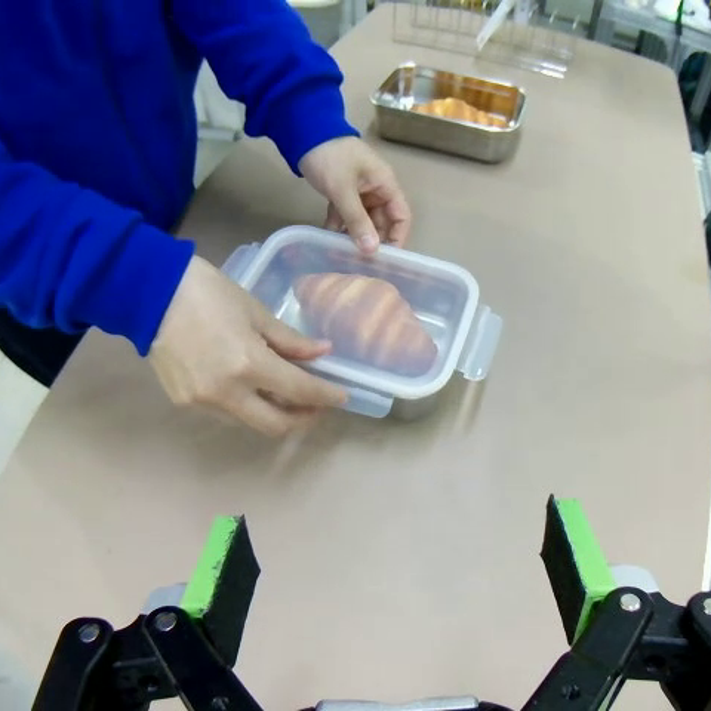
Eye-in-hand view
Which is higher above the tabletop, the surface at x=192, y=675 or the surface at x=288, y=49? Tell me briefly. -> It's the surface at x=192, y=675.
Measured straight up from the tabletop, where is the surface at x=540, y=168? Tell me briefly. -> Its height is 0cm.
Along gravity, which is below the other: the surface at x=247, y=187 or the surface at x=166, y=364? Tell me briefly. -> It's the surface at x=247, y=187.
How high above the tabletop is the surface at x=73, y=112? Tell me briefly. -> It's 19cm up.
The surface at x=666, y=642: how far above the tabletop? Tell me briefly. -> Its height is 29cm.
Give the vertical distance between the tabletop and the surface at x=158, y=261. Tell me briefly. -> Its height is 15cm.
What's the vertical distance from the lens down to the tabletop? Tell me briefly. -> The camera is at 39cm.
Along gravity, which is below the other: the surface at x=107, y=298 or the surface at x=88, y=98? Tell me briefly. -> The surface at x=107, y=298 is lower.
